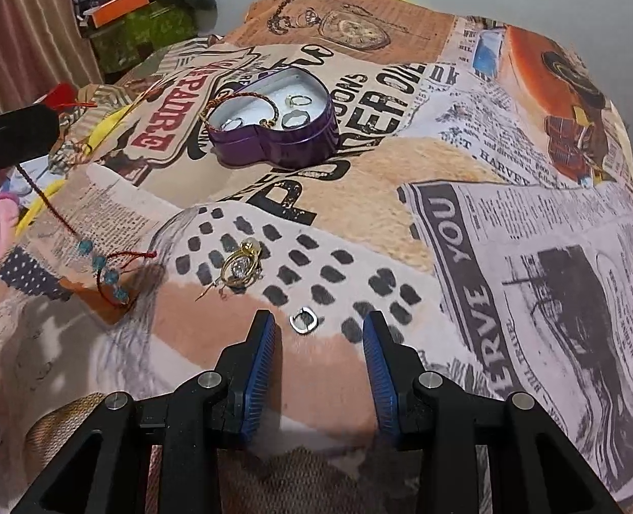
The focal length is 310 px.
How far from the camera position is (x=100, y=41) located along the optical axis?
41.31 inches

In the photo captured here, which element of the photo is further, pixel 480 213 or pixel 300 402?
pixel 480 213

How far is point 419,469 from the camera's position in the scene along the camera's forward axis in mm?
85

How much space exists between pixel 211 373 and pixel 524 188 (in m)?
0.232

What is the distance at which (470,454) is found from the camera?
0.170ft

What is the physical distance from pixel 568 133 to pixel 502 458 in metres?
0.492

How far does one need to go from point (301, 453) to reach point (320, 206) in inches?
4.70

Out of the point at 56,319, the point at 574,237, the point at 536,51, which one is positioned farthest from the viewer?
the point at 536,51

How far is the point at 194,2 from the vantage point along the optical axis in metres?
1.133

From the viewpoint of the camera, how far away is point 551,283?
0.156m

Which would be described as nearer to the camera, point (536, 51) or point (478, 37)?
point (536, 51)

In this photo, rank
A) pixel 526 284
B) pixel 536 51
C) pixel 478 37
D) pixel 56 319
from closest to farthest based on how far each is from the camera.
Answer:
pixel 56 319 < pixel 526 284 < pixel 536 51 < pixel 478 37

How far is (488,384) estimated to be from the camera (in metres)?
0.112

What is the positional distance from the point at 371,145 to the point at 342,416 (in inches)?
7.18

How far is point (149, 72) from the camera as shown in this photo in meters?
0.835

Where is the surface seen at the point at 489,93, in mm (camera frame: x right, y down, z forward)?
(220, -203, 313)

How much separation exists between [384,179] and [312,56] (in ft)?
0.932

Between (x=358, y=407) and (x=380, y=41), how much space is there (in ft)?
1.796

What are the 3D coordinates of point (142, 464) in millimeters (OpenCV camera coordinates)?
(-44, 53, 58)

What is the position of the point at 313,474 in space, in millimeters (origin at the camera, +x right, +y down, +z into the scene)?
(-1, 70, 84)

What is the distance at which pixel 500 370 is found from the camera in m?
0.117

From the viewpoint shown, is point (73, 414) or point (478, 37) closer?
point (73, 414)

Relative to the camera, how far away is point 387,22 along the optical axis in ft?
1.621
